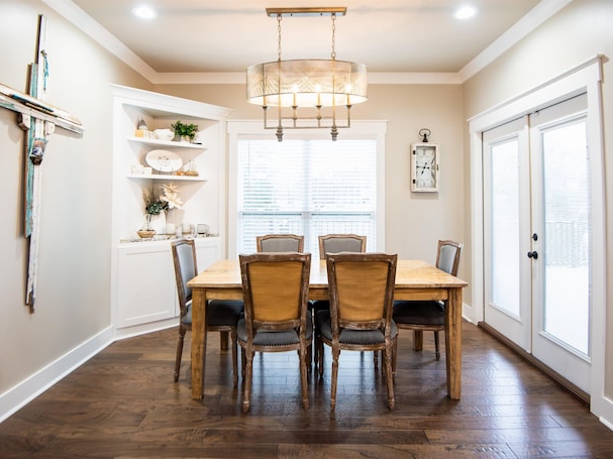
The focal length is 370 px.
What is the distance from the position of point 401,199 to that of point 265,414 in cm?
281

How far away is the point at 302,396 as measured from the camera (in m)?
2.31

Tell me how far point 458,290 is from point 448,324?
9.0 inches

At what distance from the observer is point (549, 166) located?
280cm

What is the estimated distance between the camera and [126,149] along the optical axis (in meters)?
3.57

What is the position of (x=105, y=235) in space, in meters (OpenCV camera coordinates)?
(-1.79, 0.05, 3.27)

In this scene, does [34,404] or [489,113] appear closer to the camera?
[34,404]

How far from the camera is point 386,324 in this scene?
2.24 m

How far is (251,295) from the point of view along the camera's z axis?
217 cm

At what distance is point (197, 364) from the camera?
7.74 ft

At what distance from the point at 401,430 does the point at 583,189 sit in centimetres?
195

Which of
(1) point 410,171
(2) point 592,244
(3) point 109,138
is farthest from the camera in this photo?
(1) point 410,171

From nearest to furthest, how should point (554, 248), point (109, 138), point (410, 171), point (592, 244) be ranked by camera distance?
point (592, 244), point (554, 248), point (109, 138), point (410, 171)

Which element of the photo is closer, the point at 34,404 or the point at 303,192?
the point at 34,404

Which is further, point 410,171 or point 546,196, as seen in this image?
point 410,171

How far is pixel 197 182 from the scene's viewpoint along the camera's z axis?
13.7 ft

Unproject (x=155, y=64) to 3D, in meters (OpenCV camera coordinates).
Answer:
(-1.59, -1.74, 3.87)

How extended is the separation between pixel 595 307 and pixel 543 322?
734 mm

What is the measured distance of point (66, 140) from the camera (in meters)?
2.70

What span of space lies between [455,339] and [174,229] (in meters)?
2.99

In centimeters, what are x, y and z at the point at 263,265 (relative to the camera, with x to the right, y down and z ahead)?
(-25, 21, 211)

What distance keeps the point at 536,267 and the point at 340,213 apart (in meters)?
2.01

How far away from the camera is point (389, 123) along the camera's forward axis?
13.7ft
